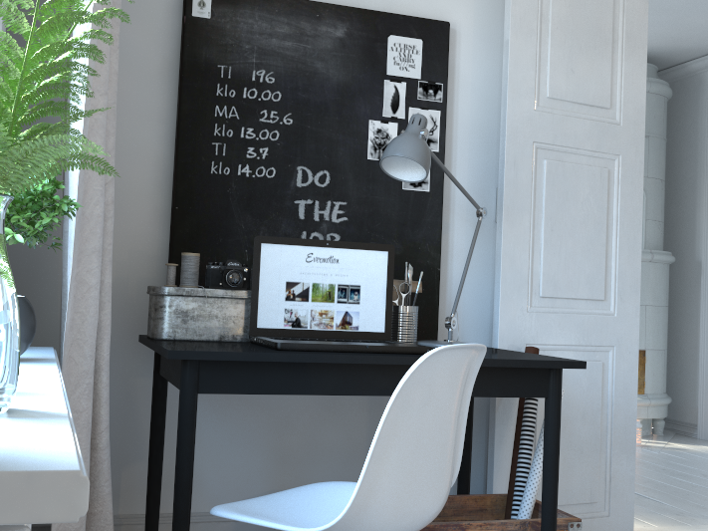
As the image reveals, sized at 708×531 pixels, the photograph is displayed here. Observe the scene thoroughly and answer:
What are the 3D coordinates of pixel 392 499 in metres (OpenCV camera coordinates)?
(0.07, 0.45, 1.72)

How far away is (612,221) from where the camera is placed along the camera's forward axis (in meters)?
3.34

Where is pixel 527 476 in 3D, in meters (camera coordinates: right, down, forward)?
(0.55, 0.68, 2.87)

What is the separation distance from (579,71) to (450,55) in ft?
1.57

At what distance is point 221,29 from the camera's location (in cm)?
288

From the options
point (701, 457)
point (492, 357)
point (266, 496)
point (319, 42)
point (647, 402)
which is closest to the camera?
point (266, 496)

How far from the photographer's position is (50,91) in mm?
1029

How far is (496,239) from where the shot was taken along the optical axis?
122 inches

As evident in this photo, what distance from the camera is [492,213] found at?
3.27m

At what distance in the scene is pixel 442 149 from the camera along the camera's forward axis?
124 inches

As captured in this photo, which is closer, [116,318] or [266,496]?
[266,496]

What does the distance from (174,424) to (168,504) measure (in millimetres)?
256

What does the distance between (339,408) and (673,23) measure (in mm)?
4131

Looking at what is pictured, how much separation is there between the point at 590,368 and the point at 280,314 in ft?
4.26

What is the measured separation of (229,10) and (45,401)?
6.68 ft

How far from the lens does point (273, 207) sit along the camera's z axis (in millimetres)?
2930

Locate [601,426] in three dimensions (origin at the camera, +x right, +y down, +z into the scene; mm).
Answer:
(914, 595, 3307)

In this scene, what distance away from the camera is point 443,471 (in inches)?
72.6

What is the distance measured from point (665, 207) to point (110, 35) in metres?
6.60

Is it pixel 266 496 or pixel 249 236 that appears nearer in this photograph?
pixel 266 496

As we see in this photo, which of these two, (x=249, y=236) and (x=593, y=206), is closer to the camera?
(x=249, y=236)

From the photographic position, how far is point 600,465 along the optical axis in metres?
3.30

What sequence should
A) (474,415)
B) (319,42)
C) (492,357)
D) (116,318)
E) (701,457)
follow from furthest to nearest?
(701,457)
(474,415)
(319,42)
(116,318)
(492,357)
